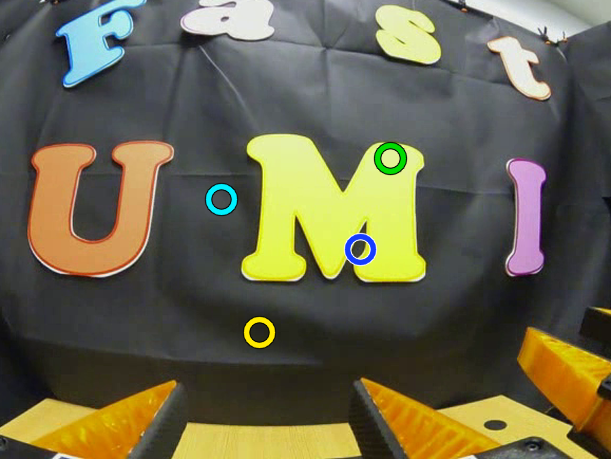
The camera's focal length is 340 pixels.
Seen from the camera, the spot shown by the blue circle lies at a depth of 21.7 in.
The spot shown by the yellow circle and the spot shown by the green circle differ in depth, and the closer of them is the spot shown by the yellow circle.
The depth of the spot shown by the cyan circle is 21.1 in.
